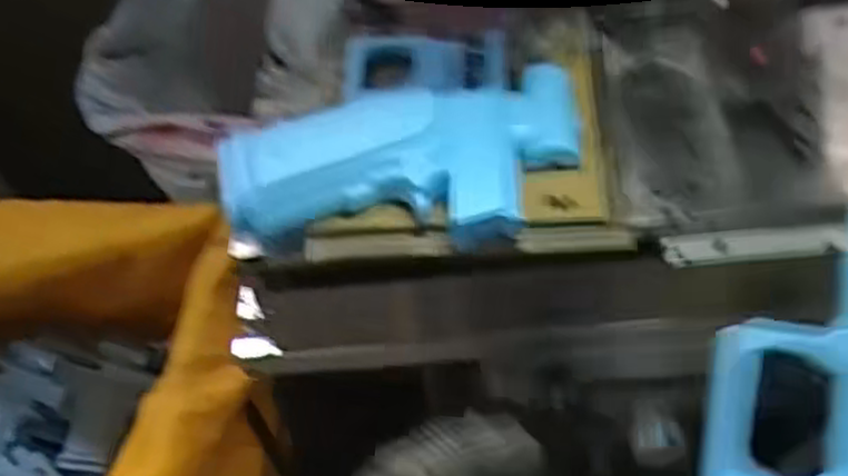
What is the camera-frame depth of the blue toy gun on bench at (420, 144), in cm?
30.8
